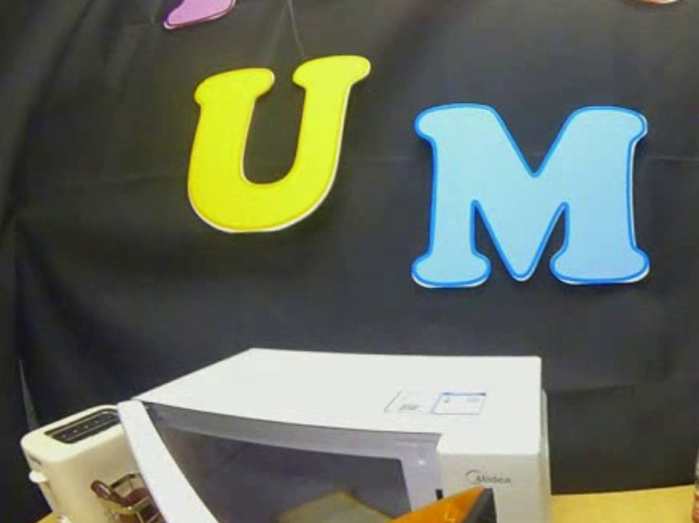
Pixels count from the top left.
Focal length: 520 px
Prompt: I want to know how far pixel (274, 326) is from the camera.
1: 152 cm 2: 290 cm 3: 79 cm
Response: 3

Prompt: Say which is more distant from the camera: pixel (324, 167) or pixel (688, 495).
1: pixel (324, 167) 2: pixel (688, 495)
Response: 1

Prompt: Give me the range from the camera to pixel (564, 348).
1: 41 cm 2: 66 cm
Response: 2

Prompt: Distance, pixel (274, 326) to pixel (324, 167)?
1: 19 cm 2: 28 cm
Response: 2

